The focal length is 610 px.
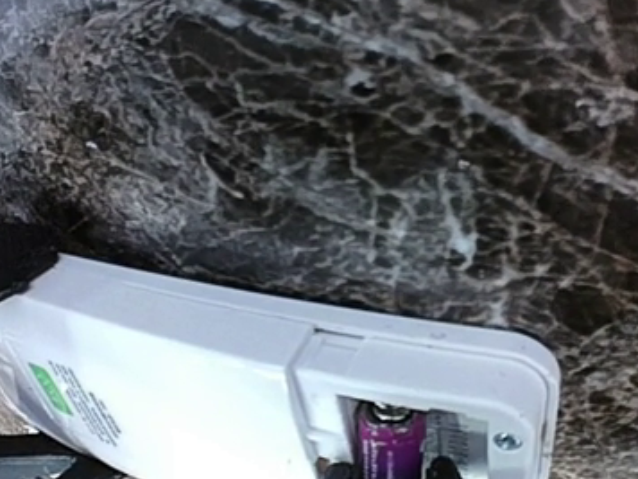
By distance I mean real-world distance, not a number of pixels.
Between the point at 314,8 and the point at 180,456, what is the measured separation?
0.286 ft

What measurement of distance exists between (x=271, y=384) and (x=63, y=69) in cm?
6.1

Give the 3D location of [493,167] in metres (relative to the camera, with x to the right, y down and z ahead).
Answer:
(0.020, -0.008, 0.070)

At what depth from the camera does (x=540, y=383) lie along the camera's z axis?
7.7 cm

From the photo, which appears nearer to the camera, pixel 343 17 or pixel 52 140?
pixel 343 17

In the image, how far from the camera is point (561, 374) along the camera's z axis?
0.271 ft

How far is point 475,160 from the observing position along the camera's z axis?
70mm

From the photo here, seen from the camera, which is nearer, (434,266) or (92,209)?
(434,266)

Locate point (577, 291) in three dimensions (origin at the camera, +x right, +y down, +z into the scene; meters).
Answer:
(0.033, 0.007, 0.074)

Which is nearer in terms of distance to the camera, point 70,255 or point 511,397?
point 511,397

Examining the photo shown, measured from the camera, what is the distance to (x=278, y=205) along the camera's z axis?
0.290ft

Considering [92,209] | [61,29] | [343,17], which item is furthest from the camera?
[92,209]

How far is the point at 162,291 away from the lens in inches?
4.03

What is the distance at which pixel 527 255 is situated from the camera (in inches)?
2.92

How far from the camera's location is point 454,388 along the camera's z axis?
0.08 metres

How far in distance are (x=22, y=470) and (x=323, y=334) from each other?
11.4 centimetres

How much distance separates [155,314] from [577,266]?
65 millimetres

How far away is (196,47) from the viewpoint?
0.08 metres

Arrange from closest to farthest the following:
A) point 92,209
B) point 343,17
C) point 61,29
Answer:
1. point 343,17
2. point 61,29
3. point 92,209

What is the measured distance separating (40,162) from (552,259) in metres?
0.10

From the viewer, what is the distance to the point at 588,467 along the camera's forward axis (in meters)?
0.09

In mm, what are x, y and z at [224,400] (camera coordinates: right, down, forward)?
(-15, 26, 95)
